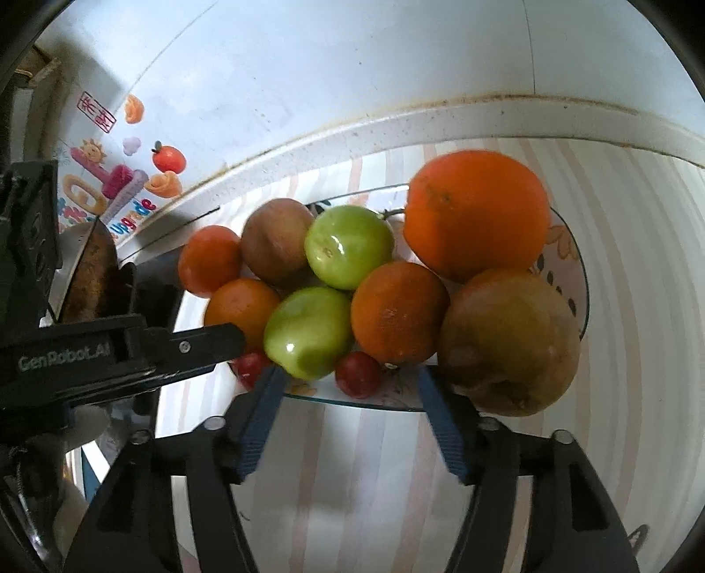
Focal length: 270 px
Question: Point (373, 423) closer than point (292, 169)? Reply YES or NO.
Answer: YES.

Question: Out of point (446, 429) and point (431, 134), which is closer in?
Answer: Point (446, 429) is closer to the camera.

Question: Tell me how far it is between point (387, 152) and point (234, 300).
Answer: About 21.0 cm.

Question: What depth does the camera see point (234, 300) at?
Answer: Roughly 16.9 cm.

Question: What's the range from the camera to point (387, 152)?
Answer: Its depth is about 25.2 cm.

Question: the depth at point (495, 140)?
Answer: I'd say 20.5 cm.

